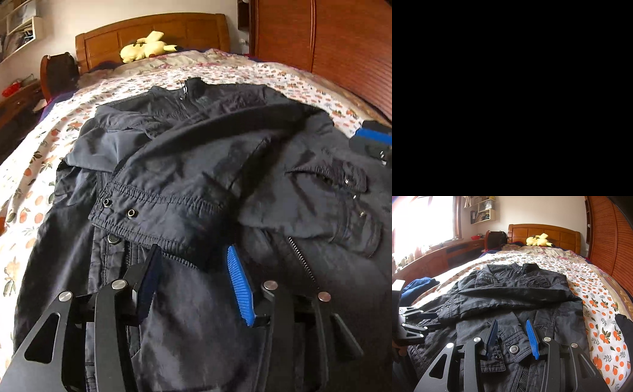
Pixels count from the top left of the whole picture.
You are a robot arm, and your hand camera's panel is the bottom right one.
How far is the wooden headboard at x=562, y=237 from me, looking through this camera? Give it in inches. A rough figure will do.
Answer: 50 inches.
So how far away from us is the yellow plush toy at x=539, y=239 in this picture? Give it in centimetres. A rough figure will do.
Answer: 135 centimetres.
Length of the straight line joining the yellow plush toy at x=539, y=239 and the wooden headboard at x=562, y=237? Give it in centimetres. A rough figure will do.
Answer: 51 centimetres.
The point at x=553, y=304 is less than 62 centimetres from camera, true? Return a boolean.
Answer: True
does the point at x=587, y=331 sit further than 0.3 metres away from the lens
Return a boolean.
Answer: False
